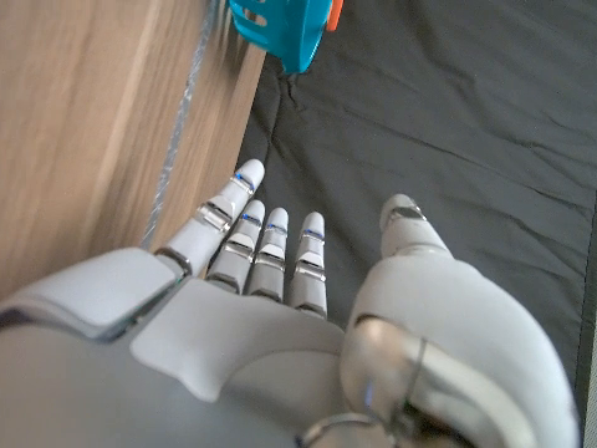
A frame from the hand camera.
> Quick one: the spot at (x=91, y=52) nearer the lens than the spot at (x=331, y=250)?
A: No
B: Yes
B
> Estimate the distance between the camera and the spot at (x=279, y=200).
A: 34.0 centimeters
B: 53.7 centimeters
B
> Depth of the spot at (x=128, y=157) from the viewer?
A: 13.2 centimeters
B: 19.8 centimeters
B
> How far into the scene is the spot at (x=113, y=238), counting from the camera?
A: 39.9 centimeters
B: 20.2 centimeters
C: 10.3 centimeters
B
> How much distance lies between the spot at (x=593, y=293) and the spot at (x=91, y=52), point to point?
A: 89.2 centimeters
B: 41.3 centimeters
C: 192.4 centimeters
A
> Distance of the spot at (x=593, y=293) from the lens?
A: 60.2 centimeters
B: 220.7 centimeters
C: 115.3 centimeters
A
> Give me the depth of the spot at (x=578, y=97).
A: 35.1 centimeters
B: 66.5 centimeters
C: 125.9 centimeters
B
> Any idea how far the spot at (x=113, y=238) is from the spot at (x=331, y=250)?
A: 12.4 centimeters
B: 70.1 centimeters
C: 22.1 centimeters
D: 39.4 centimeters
D
